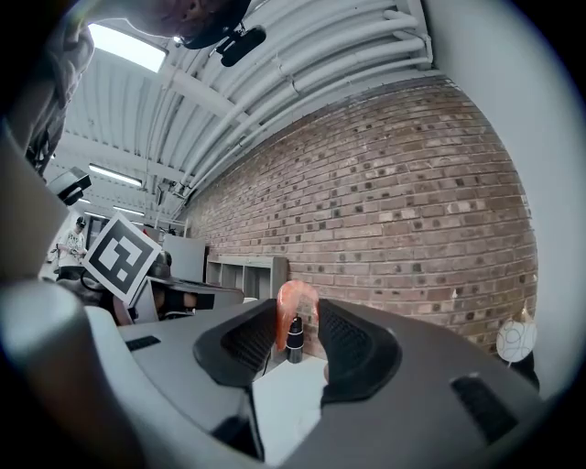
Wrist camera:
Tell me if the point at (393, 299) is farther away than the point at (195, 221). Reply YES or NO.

NO

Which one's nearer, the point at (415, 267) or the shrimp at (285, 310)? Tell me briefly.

The shrimp at (285, 310), it seems.

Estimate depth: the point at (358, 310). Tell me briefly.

The depth is 0.083 m.

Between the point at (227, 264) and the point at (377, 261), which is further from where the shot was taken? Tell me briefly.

The point at (227, 264) is farther.

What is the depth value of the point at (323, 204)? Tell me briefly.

Estimated at 0.766 m.

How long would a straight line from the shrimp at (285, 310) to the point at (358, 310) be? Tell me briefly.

Just about 0.060 m.

